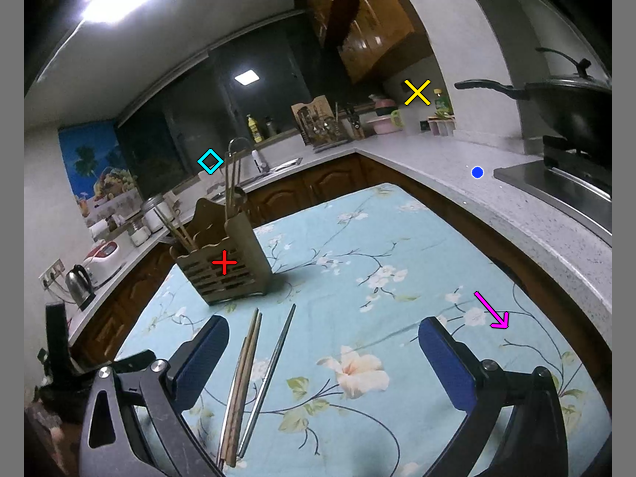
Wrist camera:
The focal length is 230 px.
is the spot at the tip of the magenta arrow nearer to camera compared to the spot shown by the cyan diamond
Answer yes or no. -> Yes
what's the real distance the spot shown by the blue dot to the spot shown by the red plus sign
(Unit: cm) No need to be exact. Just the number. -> 52
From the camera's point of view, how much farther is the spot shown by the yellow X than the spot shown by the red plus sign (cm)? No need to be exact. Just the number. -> 78
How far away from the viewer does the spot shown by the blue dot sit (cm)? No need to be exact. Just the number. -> 37
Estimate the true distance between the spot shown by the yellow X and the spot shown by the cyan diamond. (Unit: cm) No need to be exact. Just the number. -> 184
